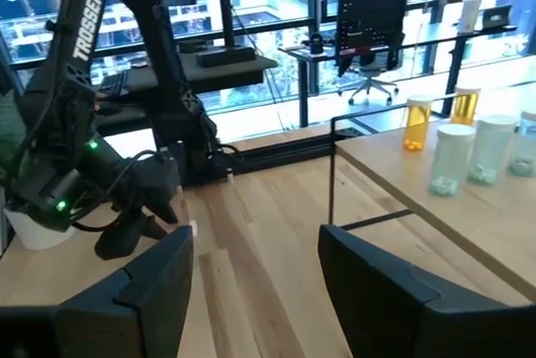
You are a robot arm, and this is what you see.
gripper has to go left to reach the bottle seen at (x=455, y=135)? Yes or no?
No.
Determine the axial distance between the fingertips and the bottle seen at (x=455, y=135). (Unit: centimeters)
16.9
